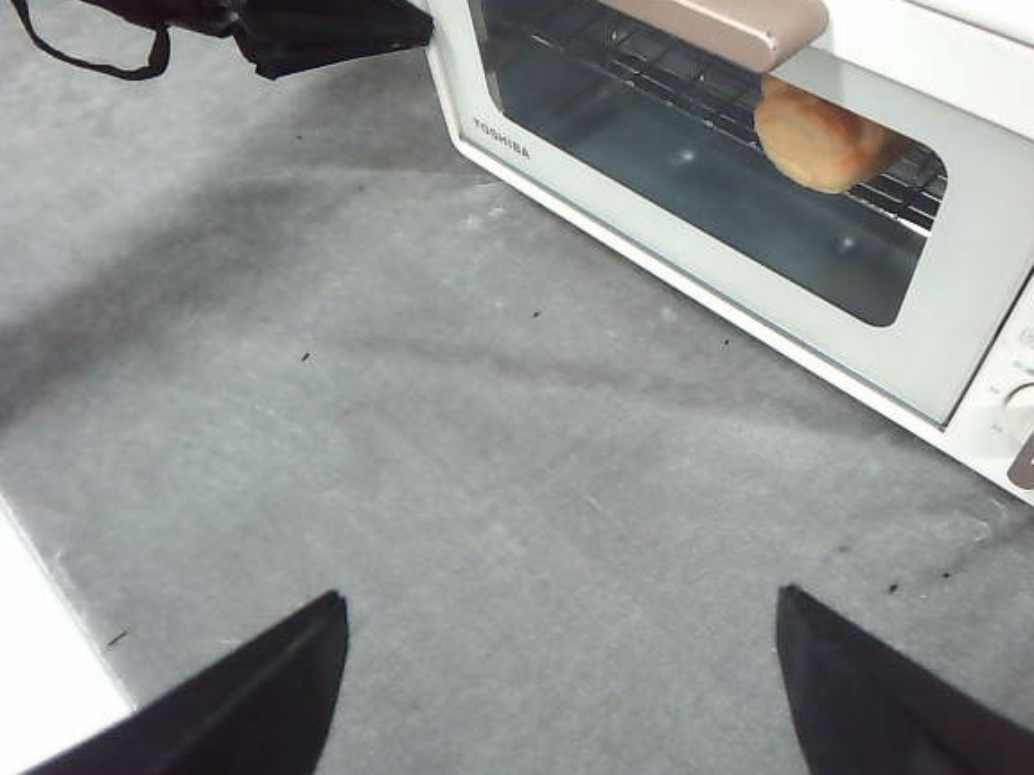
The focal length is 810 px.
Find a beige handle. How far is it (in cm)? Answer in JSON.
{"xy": [754, 29], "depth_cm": 22.6}
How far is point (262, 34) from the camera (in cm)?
37.5
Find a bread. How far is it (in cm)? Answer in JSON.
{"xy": [830, 149], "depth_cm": 28.9}
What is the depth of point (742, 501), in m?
0.362
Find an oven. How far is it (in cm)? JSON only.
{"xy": [946, 287], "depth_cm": 27.6}
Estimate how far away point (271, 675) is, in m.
0.095
